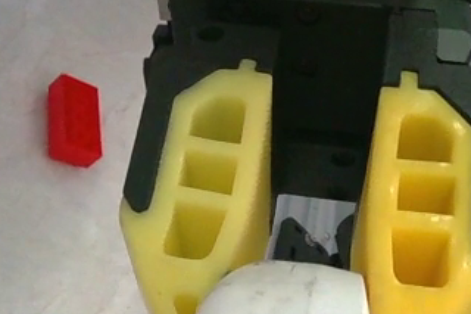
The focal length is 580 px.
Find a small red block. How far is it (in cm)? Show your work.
Location: (74, 121)
Edge pixels: (49, 121), (101, 119)
Span in the image = sqrt((101 - 49)**2 + (121 - 119)**2) = 52 px
True span ~ 3.6 cm
Depth = focal length * true span / span in the image = 580 * 3.6 / 52 = 40.2 cm
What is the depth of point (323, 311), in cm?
7.9
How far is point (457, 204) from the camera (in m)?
0.106
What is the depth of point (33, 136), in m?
0.403
